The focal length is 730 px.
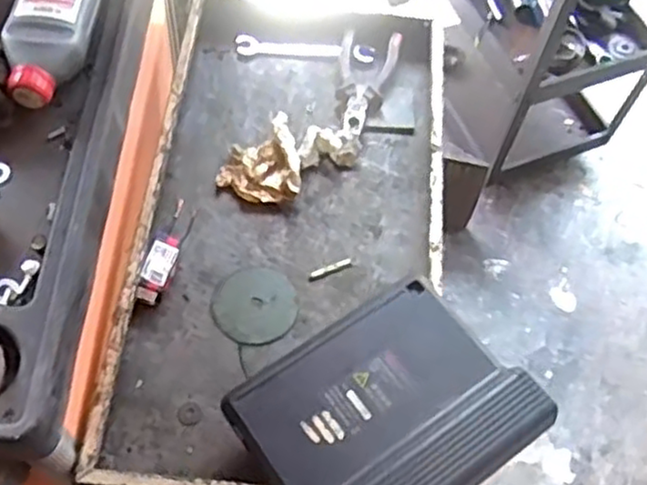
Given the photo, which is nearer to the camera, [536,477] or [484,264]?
[536,477]

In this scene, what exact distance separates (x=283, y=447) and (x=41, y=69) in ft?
1.35

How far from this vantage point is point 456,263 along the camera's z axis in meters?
1.50

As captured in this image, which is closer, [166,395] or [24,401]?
[24,401]

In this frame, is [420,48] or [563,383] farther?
[563,383]

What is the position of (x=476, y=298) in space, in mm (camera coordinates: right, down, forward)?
(309, 112, 1477)

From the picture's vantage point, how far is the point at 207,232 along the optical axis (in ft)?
2.72

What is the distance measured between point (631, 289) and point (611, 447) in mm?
336

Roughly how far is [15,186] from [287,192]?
0.31 meters

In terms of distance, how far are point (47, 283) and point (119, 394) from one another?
195 millimetres

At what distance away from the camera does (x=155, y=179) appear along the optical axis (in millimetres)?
800

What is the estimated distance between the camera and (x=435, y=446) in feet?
2.12

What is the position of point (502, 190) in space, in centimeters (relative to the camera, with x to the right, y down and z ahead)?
(38.5, -11.2, 156.8)

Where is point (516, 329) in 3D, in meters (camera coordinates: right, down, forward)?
(0.386, 0.175, 1.462)

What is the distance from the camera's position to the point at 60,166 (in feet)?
2.16

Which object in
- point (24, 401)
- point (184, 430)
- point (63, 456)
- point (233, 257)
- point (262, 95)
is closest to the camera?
point (24, 401)

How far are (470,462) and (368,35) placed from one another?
1.845 feet

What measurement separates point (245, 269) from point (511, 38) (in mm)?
844

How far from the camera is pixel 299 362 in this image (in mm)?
713

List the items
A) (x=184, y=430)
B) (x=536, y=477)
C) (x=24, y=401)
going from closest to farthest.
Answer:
(x=24, y=401) → (x=184, y=430) → (x=536, y=477)

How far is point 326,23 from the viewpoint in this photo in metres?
0.95

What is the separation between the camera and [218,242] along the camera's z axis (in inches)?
32.49

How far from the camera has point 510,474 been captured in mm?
1338
